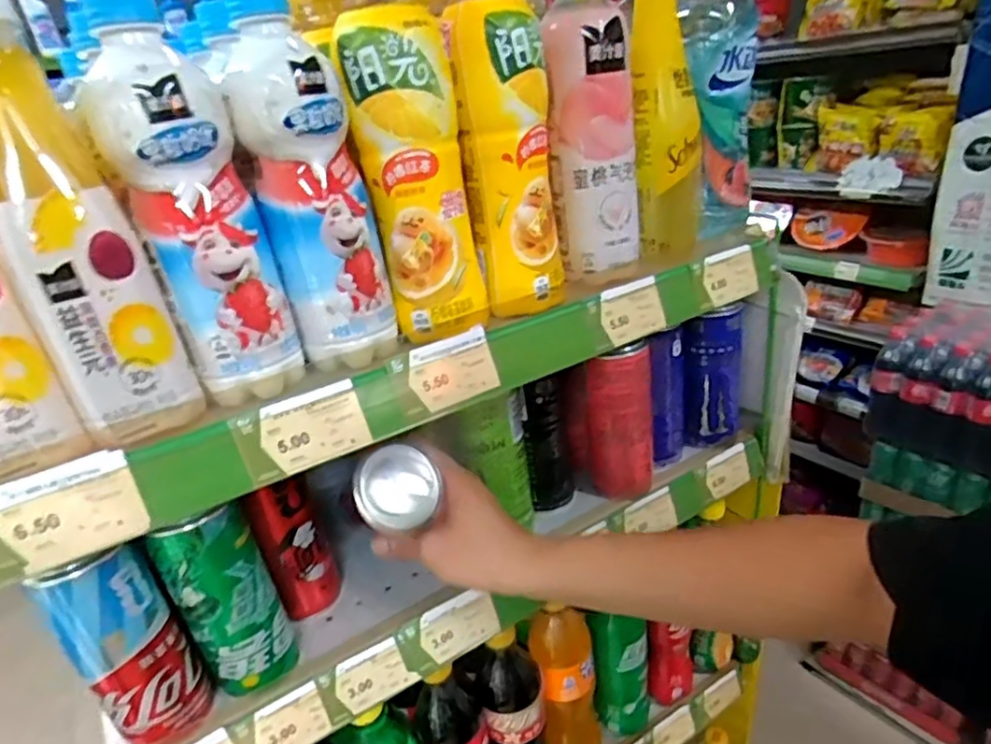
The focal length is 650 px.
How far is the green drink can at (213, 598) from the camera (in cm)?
43.4
